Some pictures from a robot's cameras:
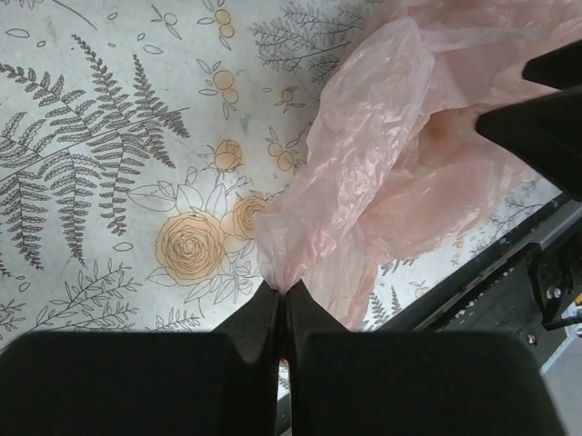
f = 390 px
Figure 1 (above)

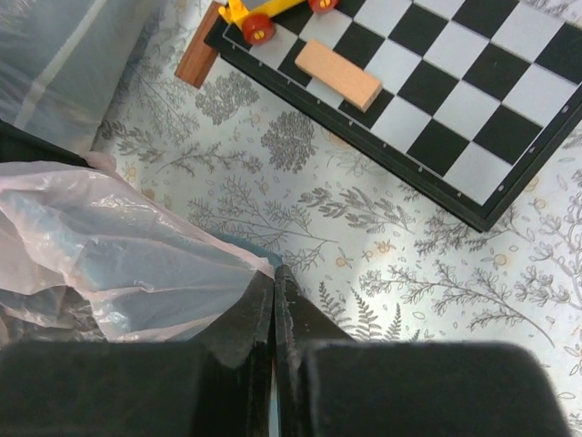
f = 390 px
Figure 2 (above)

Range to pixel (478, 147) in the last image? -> 30.8 cm
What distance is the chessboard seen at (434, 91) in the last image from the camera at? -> 32.0 cm
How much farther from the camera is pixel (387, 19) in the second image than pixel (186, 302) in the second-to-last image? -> 11.8 cm
